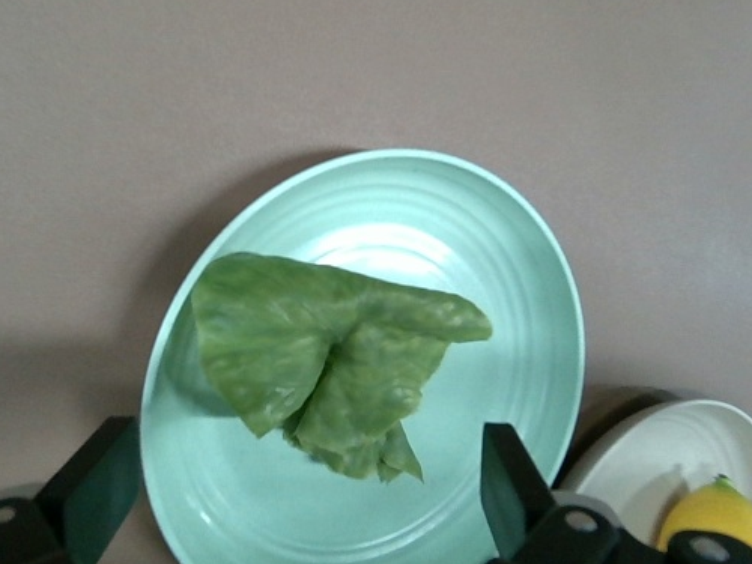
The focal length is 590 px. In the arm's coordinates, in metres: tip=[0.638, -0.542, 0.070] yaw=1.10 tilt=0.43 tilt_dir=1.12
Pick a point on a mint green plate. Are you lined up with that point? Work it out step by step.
Mint green plate: pixel (247, 509)
Going straight down, the gripper lands at: (256, 387)
Offset right in the image ≈ -0.001 m
Offset up in the image ≈ -0.055 m
Image right, in the arm's axes = (cos(yaw), sin(yaw)) = (cos(1.10), sin(1.10)) = (0.454, 0.891)
Image up, in the arm's axes = (-sin(yaw), cos(yaw)) = (-0.891, 0.454)
Move = offset right · image right + offset up · image up = -0.001 · (0.454, 0.891) + (-0.055) · (-0.891, 0.454) = (0.049, -0.026) m
New position = tip + move = (0.638, -0.542) + (0.049, -0.026) = (0.687, -0.568) m
Length of the move = √(0.049² + (-0.026)²) = 0.055 m
Lined up (within 0.02 m)? 0.055 ≥ 0.02, so no
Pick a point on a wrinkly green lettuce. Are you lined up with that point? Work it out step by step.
Wrinkly green lettuce: pixel (321, 354)
Going straight down, the gripper lands at: (256, 387)
Offset right in the image ≈ 0.027 m
Offset up in the image ≈ 0.008 m
Image right, in the arm's axes = (cos(yaw), sin(yaw)) = (cos(1.10), sin(1.10)) = (0.454, 0.891)
Image up, in the arm's axes = (-sin(yaw), cos(yaw)) = (-0.891, 0.454)
Move = offset right · image right + offset up · image up = 0.027 · (0.454, 0.891) + 0.008 · (-0.891, 0.454) = (0.005, 0.028) m
New position = tip + move = (0.638, -0.542) + (0.005, 0.028) = (0.643, -0.514) m
Length of the move = √(0.005² + 0.028²) = 0.028 m
Lined up (within 0.02 m)? 0.028 ≥ 0.02, so no
